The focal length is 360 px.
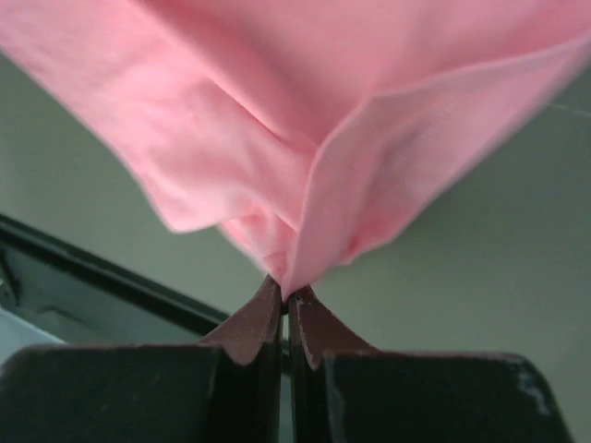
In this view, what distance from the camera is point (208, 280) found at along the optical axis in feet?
0.813

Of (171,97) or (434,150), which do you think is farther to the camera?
(171,97)

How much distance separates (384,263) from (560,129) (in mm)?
93

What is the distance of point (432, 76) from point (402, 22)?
2.1 centimetres

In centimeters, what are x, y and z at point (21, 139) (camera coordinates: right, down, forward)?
(-18.7, -5.8, 24.5)

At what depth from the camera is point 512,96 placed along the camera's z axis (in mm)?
126

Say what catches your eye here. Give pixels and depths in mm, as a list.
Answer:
- pink cloth (305,120): 155 mm

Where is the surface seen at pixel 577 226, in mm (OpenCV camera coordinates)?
(111, 1, 141)

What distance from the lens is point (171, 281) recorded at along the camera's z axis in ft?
0.870

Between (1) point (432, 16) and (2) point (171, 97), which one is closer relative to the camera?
(1) point (432, 16)

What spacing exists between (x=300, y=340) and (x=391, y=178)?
9.7 cm

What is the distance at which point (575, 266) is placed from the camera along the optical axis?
150 millimetres

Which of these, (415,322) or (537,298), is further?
(415,322)

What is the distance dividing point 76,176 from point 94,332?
0.597 feet

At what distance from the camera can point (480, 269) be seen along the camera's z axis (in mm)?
167

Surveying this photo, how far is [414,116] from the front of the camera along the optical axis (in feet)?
0.458

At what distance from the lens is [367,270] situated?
192 millimetres

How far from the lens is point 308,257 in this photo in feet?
0.478
